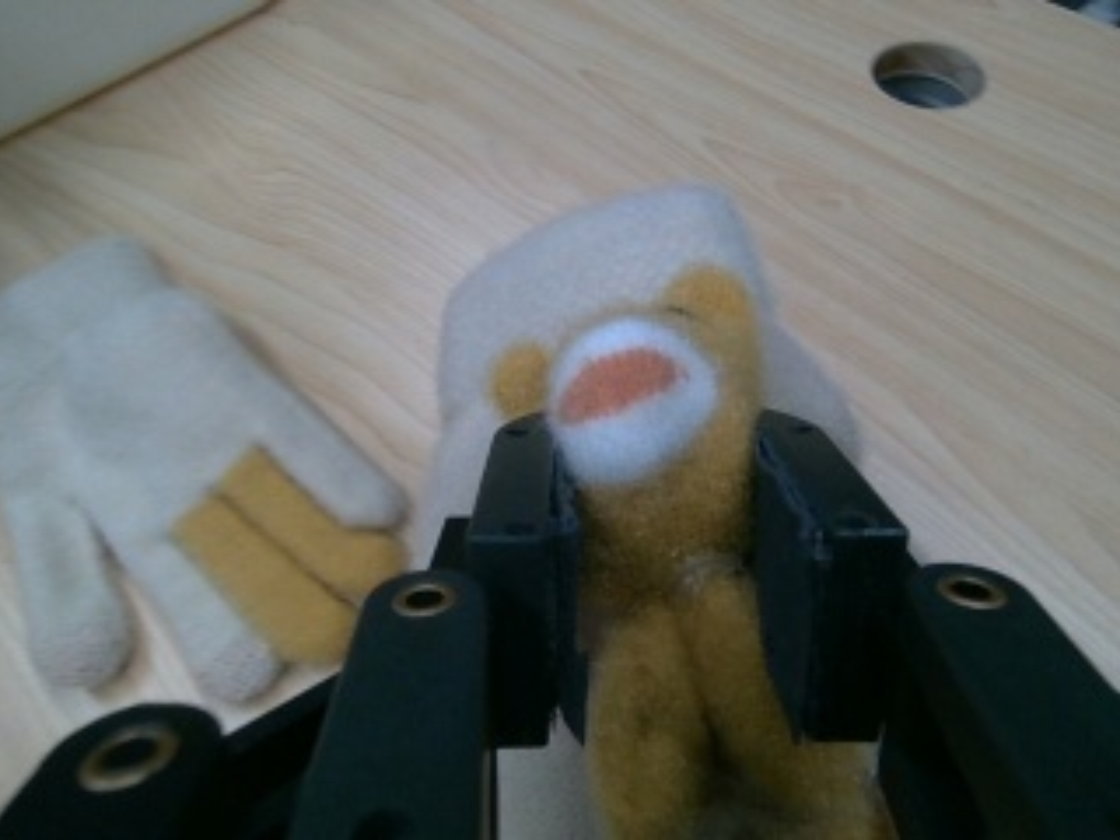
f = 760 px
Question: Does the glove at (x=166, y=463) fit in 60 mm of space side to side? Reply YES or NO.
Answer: NO

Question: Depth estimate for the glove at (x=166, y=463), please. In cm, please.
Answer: 23.4

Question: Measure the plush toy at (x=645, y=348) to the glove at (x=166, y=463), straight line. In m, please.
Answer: 0.199

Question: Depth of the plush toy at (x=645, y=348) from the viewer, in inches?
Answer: 3.6

